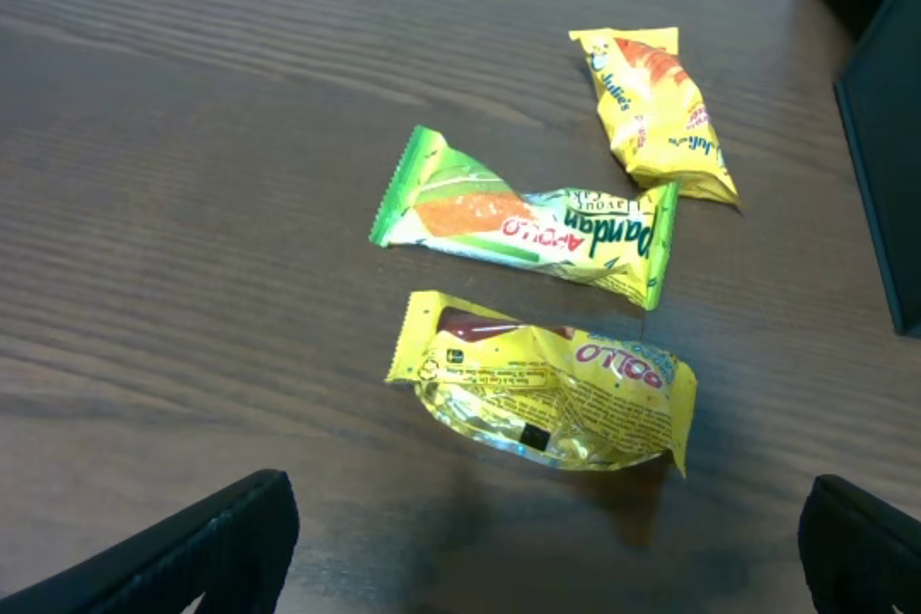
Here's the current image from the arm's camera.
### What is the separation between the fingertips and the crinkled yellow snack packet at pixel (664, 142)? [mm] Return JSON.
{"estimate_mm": 201}

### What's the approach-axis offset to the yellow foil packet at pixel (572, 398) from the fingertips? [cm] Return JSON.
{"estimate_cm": 8.1}

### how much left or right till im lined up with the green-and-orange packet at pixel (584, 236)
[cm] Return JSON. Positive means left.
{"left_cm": -1.6}

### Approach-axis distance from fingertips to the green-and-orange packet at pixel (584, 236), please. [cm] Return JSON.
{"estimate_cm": 14.3}

